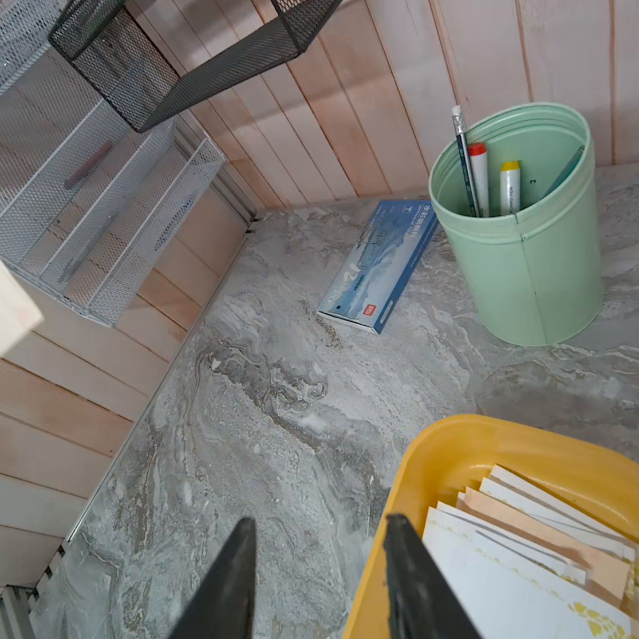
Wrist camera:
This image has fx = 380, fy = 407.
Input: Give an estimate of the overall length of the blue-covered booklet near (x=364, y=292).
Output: 7.4 inches
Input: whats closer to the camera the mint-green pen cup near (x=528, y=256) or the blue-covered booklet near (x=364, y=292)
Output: The mint-green pen cup
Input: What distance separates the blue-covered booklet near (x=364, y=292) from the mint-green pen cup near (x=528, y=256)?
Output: 9.7 inches
